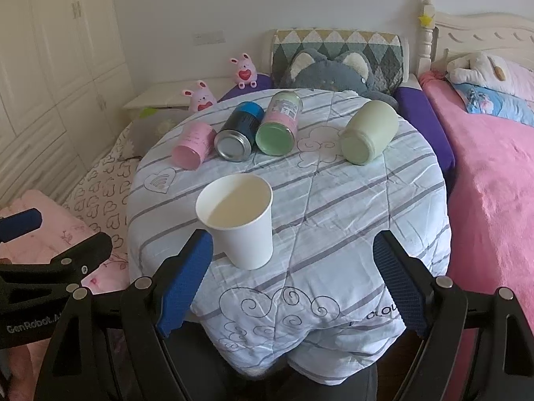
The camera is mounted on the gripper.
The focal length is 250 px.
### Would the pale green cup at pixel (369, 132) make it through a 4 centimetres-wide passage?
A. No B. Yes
A

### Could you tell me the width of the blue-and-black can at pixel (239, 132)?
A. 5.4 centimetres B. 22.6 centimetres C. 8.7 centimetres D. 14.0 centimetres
A

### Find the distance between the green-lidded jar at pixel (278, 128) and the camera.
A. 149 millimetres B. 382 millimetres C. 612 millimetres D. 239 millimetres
B

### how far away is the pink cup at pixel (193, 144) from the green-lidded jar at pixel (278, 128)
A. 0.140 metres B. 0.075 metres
A

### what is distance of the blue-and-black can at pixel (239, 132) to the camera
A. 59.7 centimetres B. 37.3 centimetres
B

